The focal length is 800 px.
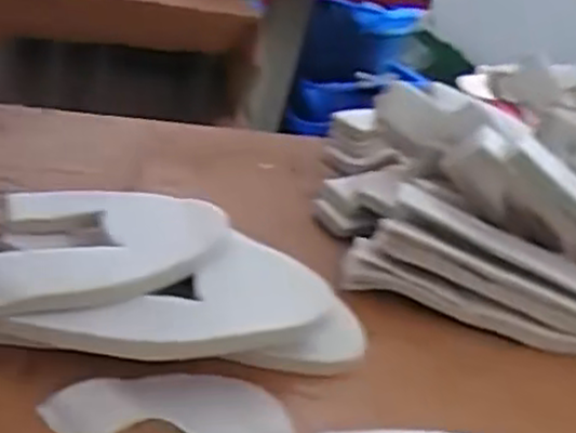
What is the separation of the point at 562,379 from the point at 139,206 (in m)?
0.434

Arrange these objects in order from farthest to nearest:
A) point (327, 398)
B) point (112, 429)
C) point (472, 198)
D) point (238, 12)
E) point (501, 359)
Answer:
1. point (238, 12)
2. point (472, 198)
3. point (501, 359)
4. point (327, 398)
5. point (112, 429)

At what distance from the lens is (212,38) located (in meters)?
1.561

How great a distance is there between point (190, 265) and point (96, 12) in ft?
2.967

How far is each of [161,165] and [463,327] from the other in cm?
39.5

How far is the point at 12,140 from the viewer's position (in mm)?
921

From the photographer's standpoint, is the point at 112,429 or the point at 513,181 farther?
the point at 513,181

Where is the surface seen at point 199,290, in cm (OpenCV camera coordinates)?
(-7.7, 6.4, 68.5)

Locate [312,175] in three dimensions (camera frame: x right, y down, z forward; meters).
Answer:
(0.030, -0.053, 1.062)

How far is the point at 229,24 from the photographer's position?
1.573 m

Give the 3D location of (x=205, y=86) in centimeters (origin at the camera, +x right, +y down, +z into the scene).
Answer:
(-17.5, -27.6, 168.3)

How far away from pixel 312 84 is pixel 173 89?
93.2cm

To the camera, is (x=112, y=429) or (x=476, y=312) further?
(x=476, y=312)

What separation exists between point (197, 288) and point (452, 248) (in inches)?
11.37

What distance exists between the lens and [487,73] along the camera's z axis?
2.326 metres

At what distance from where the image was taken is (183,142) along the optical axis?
102.6cm

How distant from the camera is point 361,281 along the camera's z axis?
847 millimetres

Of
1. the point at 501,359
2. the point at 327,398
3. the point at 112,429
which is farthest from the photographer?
the point at 501,359

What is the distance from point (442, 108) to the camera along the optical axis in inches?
39.18

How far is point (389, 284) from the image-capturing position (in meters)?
0.841

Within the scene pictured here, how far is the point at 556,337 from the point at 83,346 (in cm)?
46.8

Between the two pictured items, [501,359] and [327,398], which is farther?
[501,359]

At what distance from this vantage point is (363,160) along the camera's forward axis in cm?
110.1
